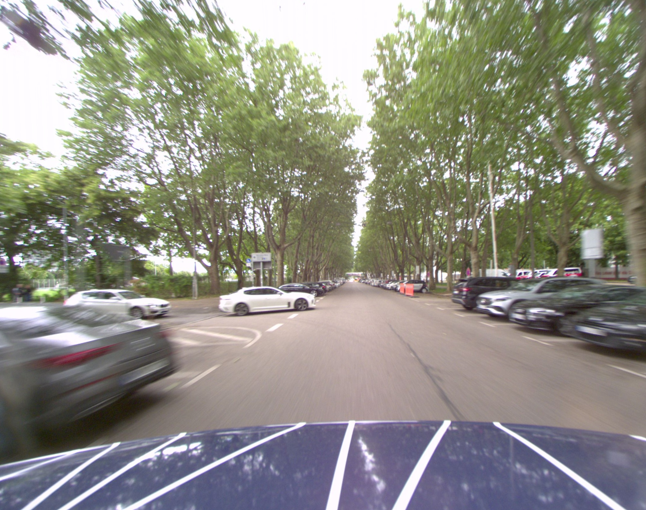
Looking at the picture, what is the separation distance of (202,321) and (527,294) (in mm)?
13796

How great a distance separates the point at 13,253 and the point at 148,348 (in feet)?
114

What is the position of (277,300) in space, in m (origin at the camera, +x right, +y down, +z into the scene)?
(-2.17, 2.33, 14.43)

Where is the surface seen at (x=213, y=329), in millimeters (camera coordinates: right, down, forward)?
(-4067, 2870, 11055)

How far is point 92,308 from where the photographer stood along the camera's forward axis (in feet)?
46.4

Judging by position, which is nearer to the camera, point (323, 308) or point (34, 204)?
point (323, 308)

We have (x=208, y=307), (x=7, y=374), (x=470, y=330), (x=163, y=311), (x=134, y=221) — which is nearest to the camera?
(x=7, y=374)

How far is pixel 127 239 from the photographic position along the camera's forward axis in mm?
26577

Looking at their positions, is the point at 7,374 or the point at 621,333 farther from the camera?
the point at 621,333

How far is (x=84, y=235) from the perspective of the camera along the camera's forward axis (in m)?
27.0

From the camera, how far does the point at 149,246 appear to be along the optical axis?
92.3ft

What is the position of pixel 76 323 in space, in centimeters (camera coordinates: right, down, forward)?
(-311, 90, 391)

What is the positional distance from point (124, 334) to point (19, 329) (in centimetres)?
93

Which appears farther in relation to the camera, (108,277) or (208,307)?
(108,277)

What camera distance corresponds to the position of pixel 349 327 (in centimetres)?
952

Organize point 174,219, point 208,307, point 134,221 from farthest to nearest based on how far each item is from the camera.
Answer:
1. point 174,219
2. point 134,221
3. point 208,307

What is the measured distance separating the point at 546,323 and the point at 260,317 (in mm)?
11575

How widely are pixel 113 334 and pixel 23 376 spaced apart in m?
1.14

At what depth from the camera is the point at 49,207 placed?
88.5 ft

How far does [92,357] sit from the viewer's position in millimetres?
3108

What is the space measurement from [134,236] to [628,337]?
3036cm

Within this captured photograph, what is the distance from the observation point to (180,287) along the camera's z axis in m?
27.5

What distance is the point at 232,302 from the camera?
14.2 metres
